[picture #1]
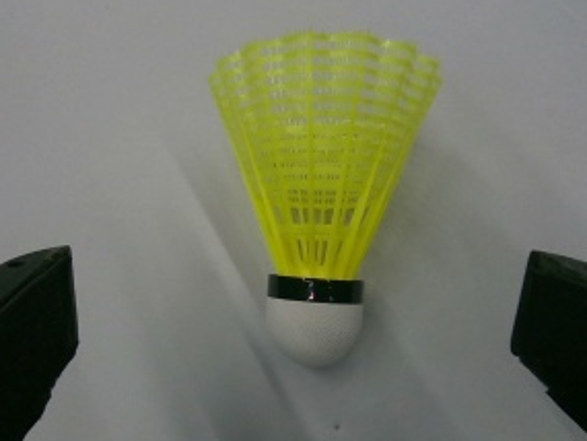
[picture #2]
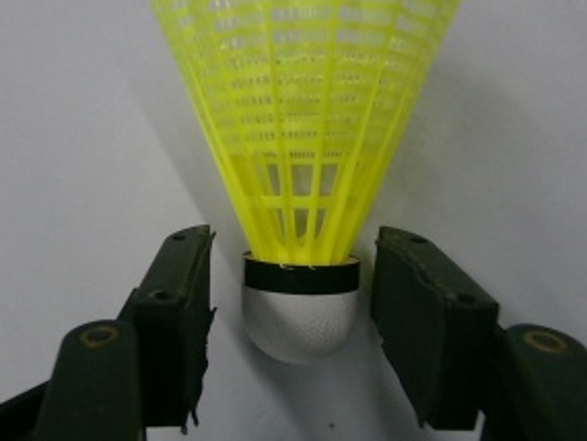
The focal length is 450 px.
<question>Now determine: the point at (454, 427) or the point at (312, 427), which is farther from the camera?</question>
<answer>point at (312, 427)</answer>
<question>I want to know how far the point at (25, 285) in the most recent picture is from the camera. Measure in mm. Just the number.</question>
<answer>124</answer>
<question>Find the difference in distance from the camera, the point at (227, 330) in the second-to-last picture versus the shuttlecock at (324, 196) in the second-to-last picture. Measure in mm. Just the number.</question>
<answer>21</answer>
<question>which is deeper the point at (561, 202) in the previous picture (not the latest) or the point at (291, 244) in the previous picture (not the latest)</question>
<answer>point at (561, 202) in the previous picture (not the latest)</answer>
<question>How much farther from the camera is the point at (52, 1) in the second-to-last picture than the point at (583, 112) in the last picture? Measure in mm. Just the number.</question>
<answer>70</answer>
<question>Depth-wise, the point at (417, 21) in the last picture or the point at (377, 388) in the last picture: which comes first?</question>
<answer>point at (417, 21) in the last picture</answer>
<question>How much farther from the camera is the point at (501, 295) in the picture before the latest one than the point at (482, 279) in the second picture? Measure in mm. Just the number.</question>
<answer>28</answer>
